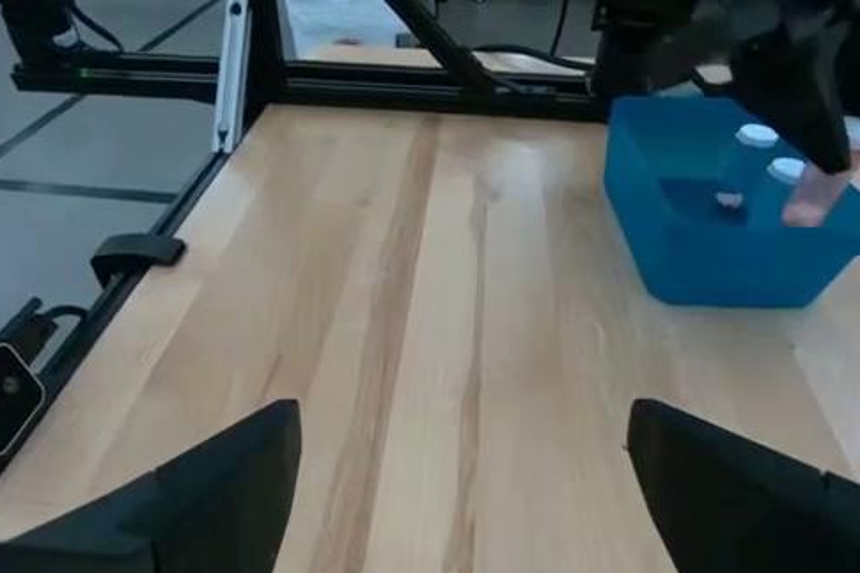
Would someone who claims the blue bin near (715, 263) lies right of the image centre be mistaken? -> No
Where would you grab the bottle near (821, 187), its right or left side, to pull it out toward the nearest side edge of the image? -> Right
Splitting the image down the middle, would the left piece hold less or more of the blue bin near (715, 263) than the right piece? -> Less
